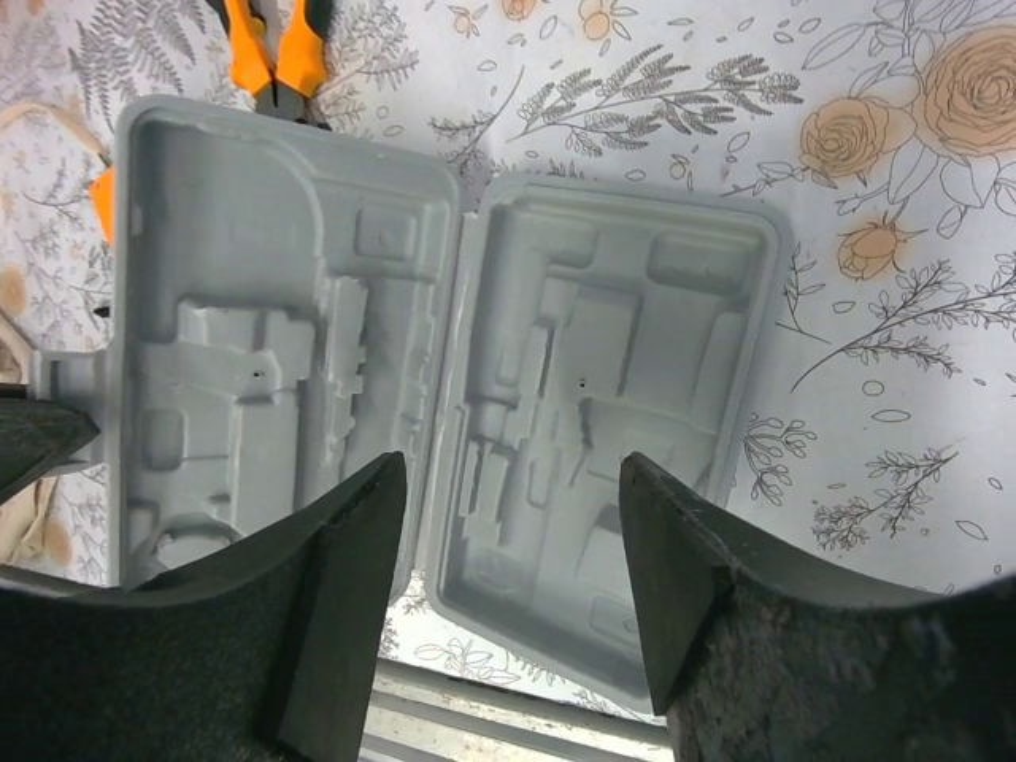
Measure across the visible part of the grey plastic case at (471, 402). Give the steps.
True size ≈ 22.4 cm
Opposite edges: (114, 316), (733, 465)
Size in pixels = sqrt((733 - 114)^2 + (465 - 316)^2) = 637 px
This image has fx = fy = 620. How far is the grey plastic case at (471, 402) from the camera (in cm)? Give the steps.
Depth = focal length * true size / size in pixels = 620 * 22.4 / 637 = 21.8 cm
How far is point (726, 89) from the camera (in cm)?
22.6
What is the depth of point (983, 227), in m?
0.20
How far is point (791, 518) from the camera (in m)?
0.23
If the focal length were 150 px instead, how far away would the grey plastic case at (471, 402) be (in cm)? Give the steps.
Depth = focal length * true size / size in pixels = 150 * 22.4 / 637 = 5.3 cm
